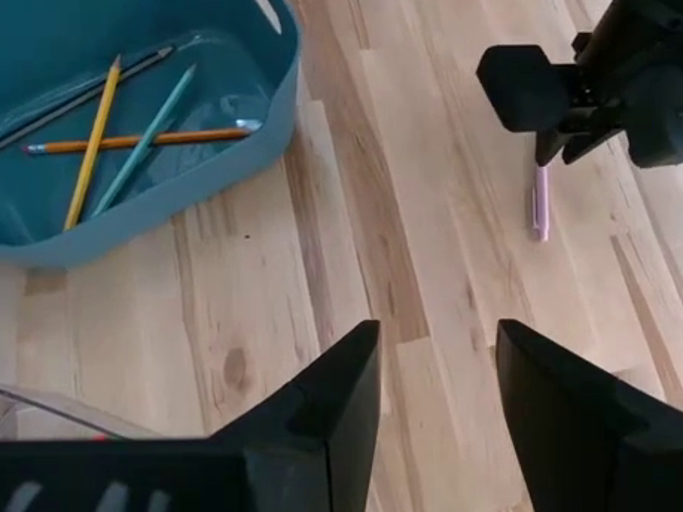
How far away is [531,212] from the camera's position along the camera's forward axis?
16.45 inches

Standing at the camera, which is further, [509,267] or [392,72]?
[392,72]

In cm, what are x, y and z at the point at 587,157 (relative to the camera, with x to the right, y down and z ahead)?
(23.3, -9.4, 43.4)

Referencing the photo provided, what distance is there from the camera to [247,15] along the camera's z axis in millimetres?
421

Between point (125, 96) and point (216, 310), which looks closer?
point (216, 310)

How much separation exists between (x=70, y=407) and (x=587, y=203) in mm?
455

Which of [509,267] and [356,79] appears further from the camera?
[356,79]

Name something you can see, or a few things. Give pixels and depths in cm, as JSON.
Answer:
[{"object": "teal bin", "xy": [139, 212], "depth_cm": 35.0}]

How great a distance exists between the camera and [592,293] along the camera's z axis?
400 mm

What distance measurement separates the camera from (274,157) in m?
0.41

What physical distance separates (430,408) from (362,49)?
33.7 cm

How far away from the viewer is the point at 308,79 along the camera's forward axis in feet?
1.51

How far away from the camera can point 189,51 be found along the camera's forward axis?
0.46 meters

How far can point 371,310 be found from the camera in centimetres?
39.5

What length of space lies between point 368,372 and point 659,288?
0.43 metres

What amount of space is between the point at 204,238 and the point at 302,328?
0.365 feet

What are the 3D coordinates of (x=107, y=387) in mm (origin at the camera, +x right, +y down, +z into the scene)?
(-174, 99, 384)

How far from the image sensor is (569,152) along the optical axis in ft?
1.25
